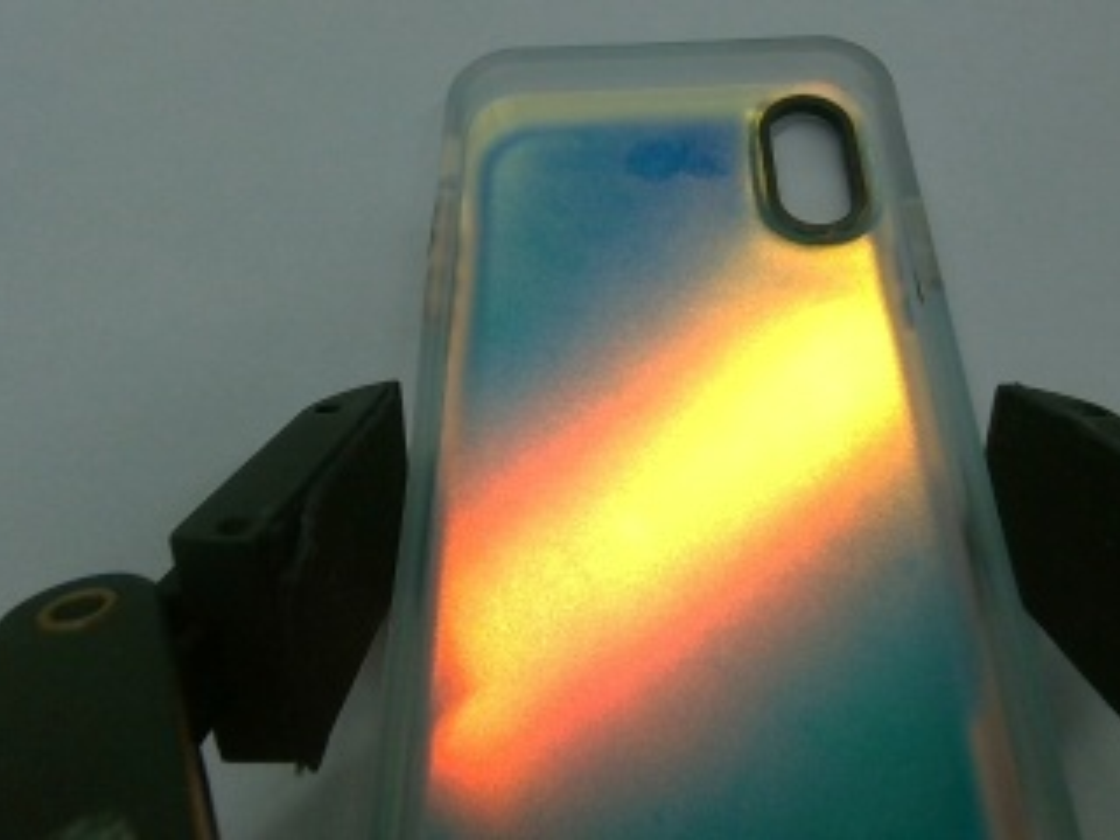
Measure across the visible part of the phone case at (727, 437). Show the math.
Real size ≈ 6.6 cm
Edges: (413, 436), (977, 439)
Size in the image = √((977 - 413)² + (439 - 436)²) = 564 px
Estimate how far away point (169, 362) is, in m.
0.11
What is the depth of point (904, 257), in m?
0.10
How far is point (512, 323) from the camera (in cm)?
9.8
